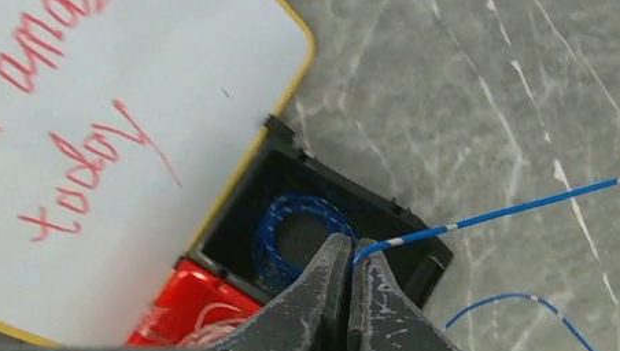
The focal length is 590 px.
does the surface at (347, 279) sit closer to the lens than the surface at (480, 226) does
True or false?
True.
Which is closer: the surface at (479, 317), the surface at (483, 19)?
The surface at (479, 317).
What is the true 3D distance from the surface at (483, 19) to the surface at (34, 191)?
~443 mm.
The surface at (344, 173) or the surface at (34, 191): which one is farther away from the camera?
The surface at (344, 173).
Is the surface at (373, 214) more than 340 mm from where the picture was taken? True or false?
True.
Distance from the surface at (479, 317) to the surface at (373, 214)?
~130 mm.
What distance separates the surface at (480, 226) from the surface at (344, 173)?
~137 mm.
